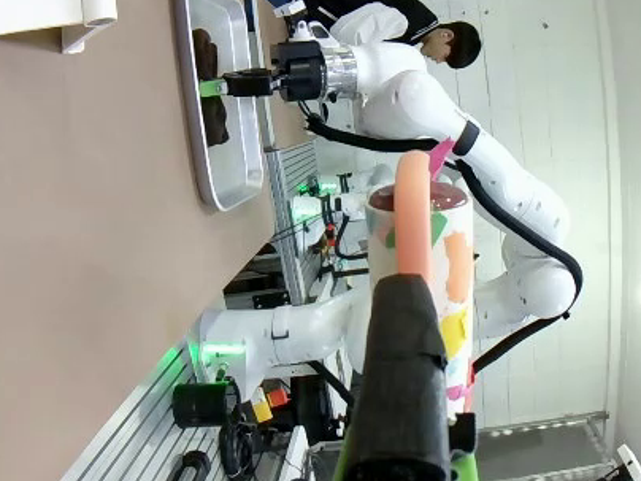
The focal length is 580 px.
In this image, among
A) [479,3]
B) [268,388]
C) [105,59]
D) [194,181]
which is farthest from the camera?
[479,3]

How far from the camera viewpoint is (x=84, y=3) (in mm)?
384

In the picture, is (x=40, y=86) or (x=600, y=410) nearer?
(x=40, y=86)

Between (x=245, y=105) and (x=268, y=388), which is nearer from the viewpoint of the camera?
(x=245, y=105)

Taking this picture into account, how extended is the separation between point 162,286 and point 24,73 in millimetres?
309

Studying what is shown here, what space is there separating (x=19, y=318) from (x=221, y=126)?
0.559 meters

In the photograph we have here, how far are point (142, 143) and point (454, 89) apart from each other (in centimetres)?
346.4

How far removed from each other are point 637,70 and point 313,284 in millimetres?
2385

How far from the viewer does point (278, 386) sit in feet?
4.272

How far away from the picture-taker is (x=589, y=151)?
3.683 m

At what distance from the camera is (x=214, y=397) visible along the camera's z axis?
979 millimetres

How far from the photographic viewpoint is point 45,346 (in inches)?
16.17

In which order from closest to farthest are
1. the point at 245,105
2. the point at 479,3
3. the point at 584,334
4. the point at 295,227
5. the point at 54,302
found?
the point at 54,302 < the point at 245,105 < the point at 295,227 < the point at 479,3 < the point at 584,334

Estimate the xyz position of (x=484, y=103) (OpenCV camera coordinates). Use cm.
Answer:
(111.2, -94.4, 376.3)

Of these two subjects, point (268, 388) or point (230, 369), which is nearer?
point (230, 369)

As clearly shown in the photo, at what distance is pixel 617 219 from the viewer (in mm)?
3719

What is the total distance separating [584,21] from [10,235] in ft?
13.220

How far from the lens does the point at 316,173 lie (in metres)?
3.374

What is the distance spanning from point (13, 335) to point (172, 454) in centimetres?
59.9

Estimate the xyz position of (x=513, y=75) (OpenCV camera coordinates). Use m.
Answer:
(1.303, -1.143, 3.685)

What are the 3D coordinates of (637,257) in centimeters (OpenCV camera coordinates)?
(211.4, 10.0, 345.6)

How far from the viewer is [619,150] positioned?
140.35 inches

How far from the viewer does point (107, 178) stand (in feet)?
1.781
